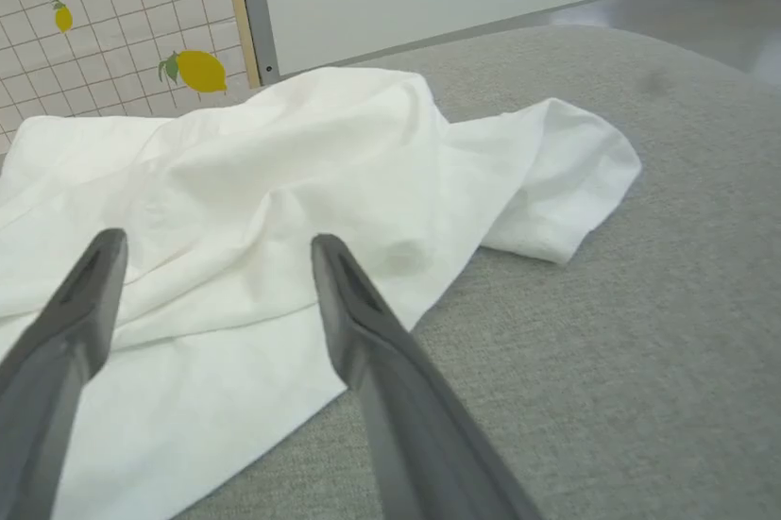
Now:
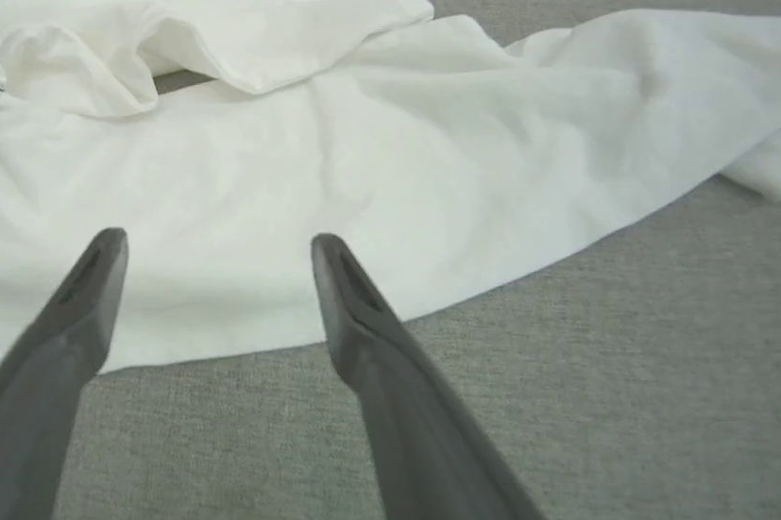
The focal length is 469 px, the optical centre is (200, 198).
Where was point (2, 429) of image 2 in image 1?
on the gripper
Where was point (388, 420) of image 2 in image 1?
on the gripper
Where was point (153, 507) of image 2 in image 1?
out of view
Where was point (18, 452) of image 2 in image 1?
on the gripper
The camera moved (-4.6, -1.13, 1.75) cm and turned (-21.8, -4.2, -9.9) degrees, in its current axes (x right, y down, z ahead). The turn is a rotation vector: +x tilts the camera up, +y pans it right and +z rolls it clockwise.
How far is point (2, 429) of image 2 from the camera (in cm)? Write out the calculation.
Same point in image 1: it moves with the camera, so can't triangulate
Depth by eye ≈ 6.2 cm
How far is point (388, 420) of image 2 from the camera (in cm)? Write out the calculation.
Same point in image 1: it moves with the camera, so can't triangulate
Depth by eye ≈ 6.8 cm
